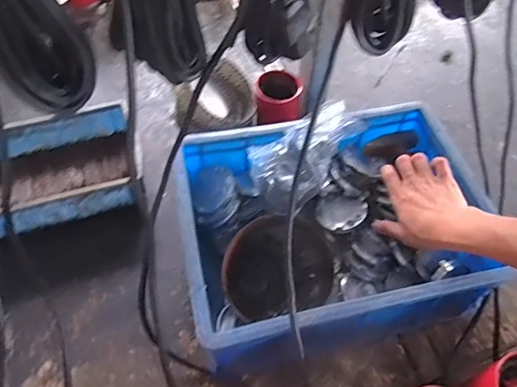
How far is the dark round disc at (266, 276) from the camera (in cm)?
62.4
